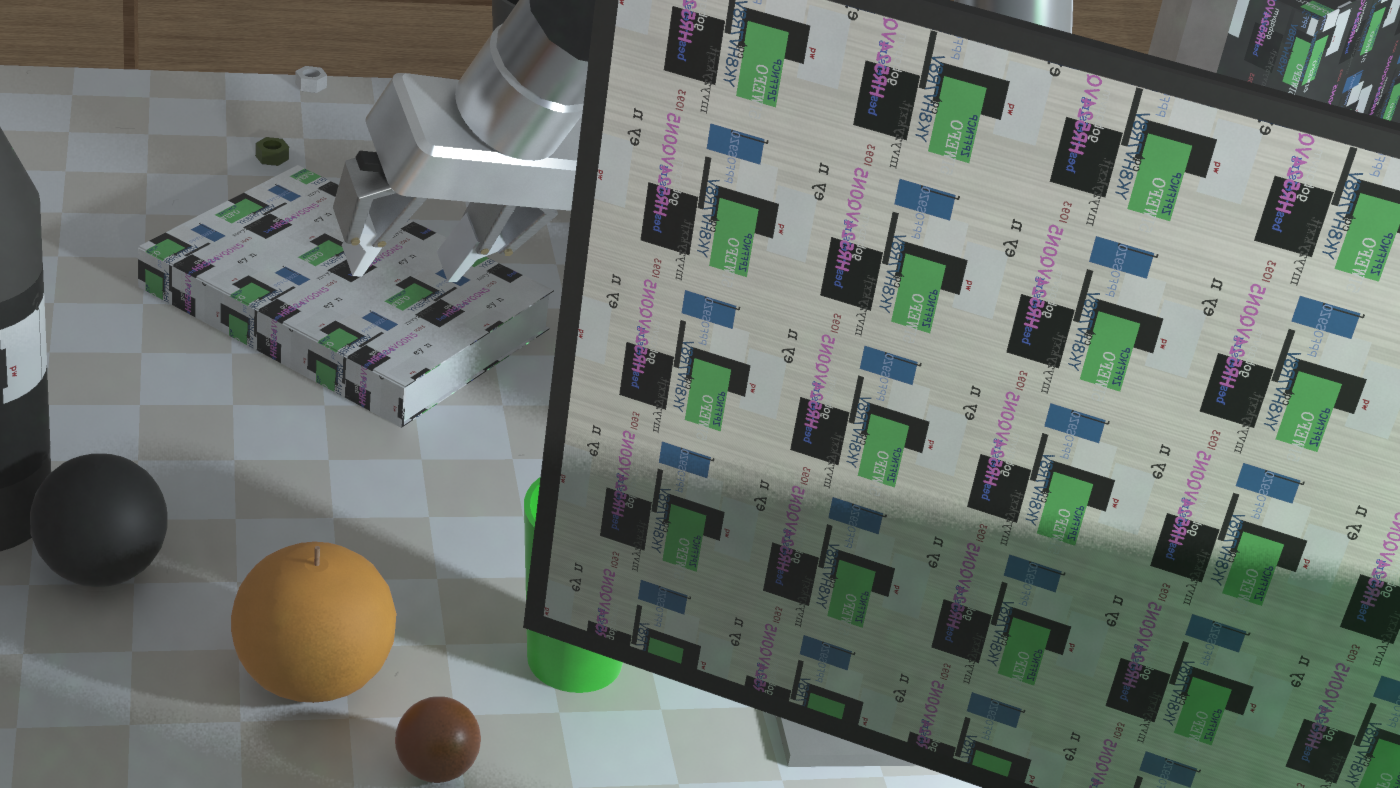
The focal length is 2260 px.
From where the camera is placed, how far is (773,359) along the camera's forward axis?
87.2 cm

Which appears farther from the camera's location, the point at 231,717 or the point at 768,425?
the point at 231,717

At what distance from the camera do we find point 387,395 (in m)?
1.27

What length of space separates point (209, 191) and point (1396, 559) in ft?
2.87

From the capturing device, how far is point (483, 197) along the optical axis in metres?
1.10

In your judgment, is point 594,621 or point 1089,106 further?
point 594,621

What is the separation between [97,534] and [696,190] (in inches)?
16.19

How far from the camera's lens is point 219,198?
1.45 m

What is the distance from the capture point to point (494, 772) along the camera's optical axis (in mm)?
1069

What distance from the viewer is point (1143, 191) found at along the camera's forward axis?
2.568ft

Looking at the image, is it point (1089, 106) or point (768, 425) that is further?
point (768, 425)

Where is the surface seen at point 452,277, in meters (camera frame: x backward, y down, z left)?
(-1.185, -0.061, 0.130)

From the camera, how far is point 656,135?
33.02 inches

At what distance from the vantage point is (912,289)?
32.86 inches

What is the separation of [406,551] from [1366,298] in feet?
1.90

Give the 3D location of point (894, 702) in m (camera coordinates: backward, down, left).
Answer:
(-0.940, 0.128, -0.081)

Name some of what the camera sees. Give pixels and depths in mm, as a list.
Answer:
- nut [311,79]: 1578 mm
- book [332,317]: 1310 mm

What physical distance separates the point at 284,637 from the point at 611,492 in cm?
20.5
